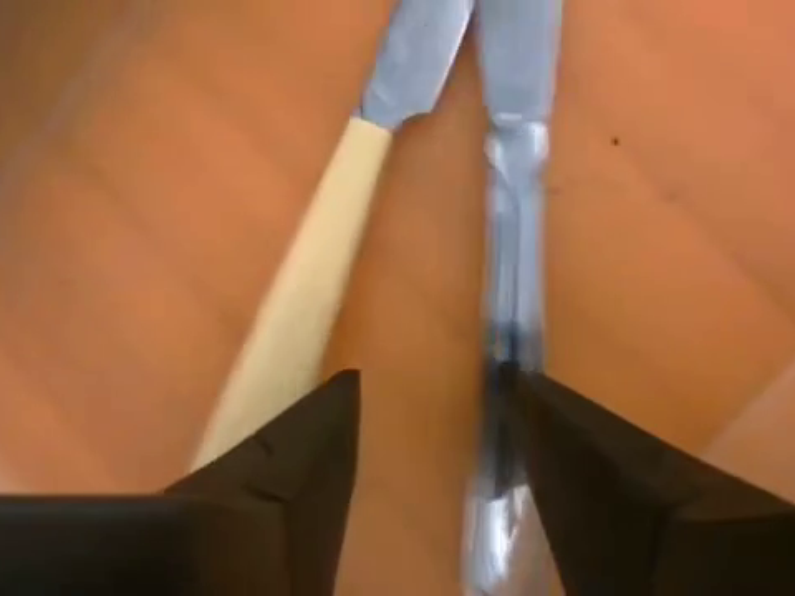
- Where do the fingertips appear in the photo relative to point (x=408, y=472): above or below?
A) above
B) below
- A
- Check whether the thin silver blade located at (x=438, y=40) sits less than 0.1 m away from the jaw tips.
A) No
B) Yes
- B
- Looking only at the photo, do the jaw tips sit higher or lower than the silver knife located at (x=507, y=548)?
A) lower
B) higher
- B
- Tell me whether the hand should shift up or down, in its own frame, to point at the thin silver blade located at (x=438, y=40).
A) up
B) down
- A
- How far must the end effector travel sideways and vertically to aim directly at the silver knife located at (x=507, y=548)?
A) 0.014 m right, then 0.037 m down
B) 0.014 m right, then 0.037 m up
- A
